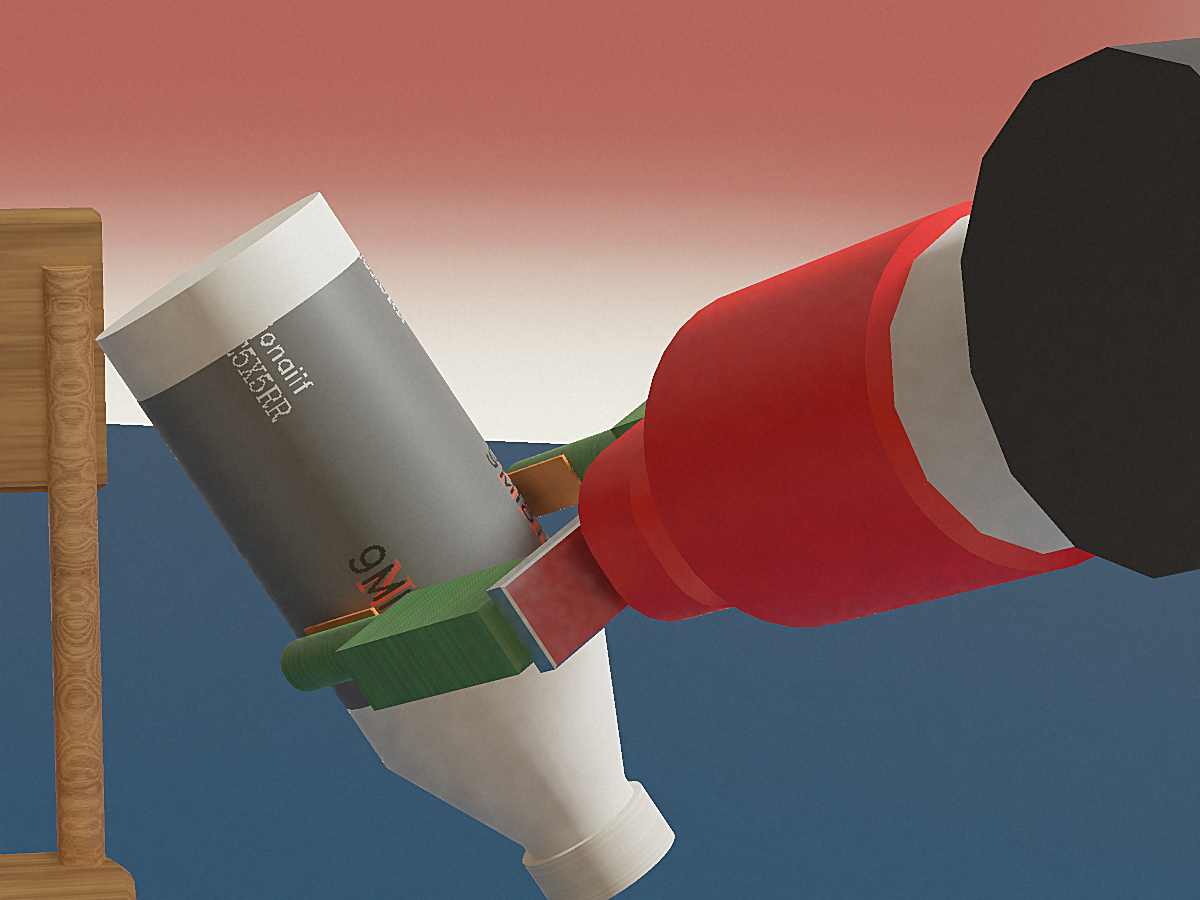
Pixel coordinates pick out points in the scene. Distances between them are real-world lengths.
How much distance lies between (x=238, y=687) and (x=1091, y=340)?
3.290 meters

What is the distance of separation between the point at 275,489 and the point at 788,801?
277.3 cm

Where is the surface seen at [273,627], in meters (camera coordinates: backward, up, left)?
(-3.927, -0.199, 0.366)

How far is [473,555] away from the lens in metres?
0.705

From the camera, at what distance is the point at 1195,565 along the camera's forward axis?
0.473 metres

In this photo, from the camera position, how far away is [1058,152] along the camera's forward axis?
485mm

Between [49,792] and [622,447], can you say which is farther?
[49,792]

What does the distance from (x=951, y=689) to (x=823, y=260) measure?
3218 millimetres

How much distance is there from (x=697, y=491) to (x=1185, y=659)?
335.6 centimetres

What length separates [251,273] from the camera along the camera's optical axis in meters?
0.692

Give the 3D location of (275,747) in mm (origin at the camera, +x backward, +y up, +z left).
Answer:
(-3560, -303, 330)

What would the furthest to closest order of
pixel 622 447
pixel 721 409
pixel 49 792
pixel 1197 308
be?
1. pixel 49 792
2. pixel 622 447
3. pixel 721 409
4. pixel 1197 308

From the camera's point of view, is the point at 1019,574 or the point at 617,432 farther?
the point at 617,432

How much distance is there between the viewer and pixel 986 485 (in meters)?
0.535

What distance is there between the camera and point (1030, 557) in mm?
552

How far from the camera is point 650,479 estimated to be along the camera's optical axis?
59.7 cm

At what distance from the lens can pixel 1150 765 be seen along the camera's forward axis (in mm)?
3554
